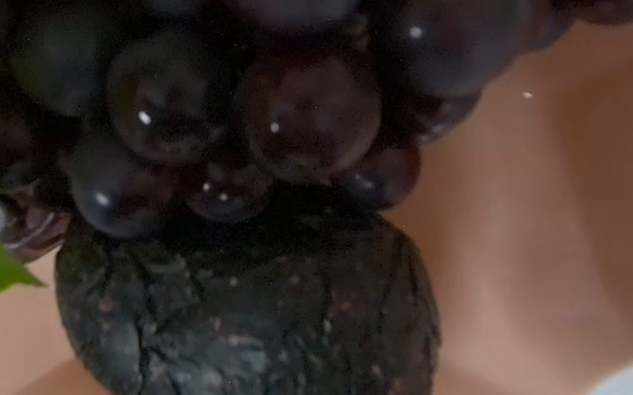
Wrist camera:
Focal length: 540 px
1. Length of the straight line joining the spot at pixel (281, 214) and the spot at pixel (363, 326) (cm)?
2.2cm
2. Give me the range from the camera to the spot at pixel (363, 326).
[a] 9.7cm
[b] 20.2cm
a
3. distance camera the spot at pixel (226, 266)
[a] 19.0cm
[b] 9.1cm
b
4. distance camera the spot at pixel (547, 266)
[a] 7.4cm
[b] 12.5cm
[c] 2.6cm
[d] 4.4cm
b
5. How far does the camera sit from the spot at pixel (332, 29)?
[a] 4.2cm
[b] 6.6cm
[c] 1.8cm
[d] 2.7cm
b
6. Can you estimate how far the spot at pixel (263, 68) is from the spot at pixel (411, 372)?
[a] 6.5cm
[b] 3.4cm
a
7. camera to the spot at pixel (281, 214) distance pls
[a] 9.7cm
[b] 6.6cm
a
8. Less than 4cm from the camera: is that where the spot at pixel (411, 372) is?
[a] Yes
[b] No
b
